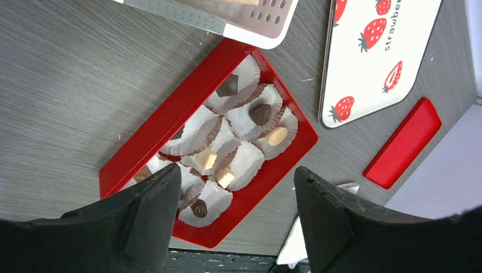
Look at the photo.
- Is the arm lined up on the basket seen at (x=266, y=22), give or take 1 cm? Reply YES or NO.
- NO
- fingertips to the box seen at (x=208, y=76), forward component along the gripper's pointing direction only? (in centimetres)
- Close to 14.5 cm.
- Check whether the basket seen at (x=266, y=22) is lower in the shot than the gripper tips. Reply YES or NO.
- NO.
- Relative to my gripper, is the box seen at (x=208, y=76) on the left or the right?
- left
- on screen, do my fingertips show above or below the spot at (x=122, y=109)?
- In the photo, the fingertips are below the spot at (x=122, y=109).
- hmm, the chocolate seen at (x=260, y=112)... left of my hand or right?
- Confirmed: right.
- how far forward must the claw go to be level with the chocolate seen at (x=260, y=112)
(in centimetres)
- Something like 17.3 cm.
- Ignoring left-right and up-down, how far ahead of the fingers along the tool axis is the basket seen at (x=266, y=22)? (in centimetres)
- 17.1 cm more.
